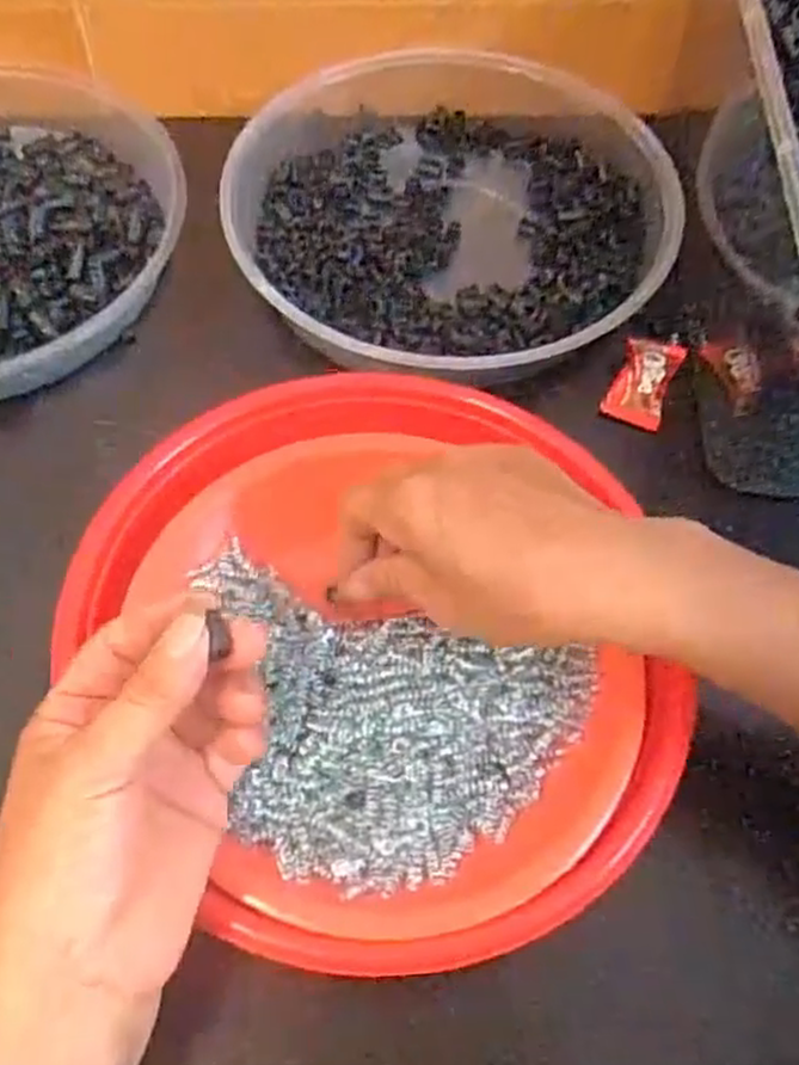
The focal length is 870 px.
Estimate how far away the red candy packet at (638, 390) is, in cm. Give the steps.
Edges: (658, 341), (625, 423)
Actual span ≈ 4.3 cm
Span in the image = √((658 − 625)² + (423 − 341)²) = 88 px
Depth = focal length × actual span ÷ span in the image = 870 × 4.3 ÷ 88 = 42.5 cm
